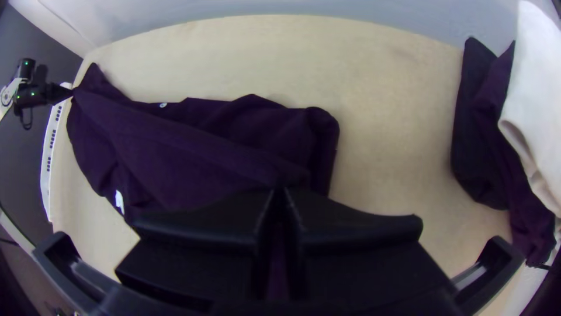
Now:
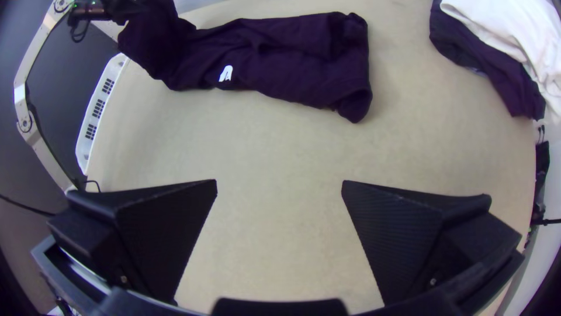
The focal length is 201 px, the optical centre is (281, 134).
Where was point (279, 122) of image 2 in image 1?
hidden
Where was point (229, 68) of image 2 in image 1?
[120, 196]
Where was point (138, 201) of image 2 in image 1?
on the gripper
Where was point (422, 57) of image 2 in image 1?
[425, 198]
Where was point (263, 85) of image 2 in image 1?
hidden
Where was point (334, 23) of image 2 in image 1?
[246, 186]
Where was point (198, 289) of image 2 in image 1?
out of view
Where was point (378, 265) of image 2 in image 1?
on the gripper
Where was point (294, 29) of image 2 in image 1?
[176, 173]
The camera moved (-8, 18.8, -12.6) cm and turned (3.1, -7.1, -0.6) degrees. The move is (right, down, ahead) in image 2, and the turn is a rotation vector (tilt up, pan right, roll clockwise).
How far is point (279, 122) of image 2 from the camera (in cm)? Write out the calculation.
Match in image 1: hidden, so can't triangulate
Estimated depth ≈ 29.0 cm
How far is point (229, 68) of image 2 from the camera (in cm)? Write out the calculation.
Match in image 1: (120, 196)
Lens distortion: too large to triangulate
Estimated depth ≈ 31.3 cm
